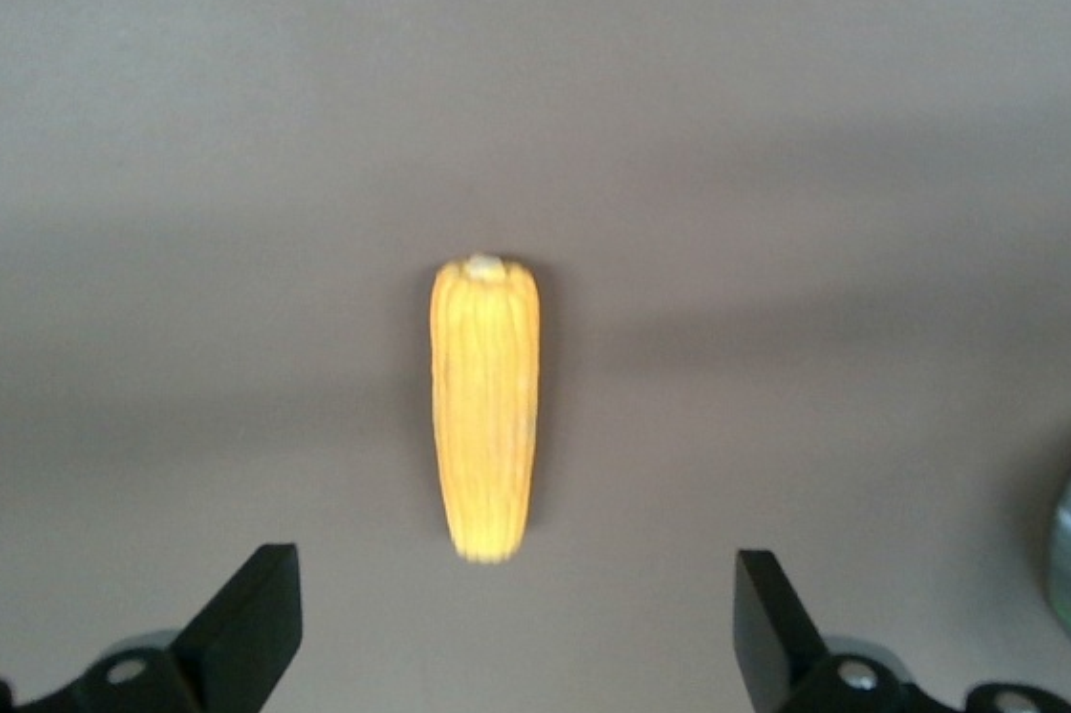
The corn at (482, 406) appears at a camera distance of 34 cm.
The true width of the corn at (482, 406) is 5 cm.
